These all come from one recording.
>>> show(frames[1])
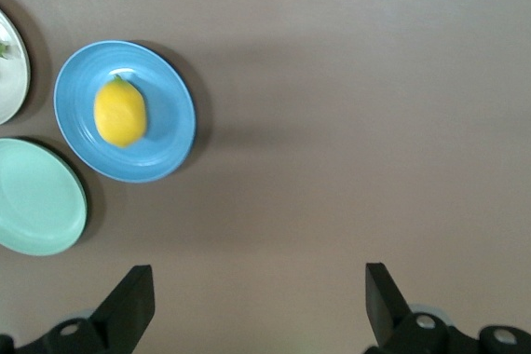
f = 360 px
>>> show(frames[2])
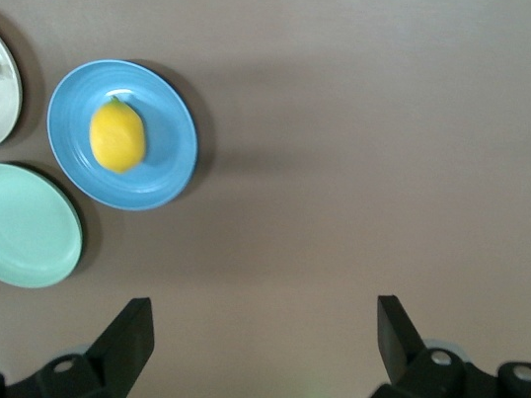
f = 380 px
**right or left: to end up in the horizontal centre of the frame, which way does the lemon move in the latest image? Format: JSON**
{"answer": "right"}

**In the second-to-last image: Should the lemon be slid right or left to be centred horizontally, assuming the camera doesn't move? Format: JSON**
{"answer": "right"}

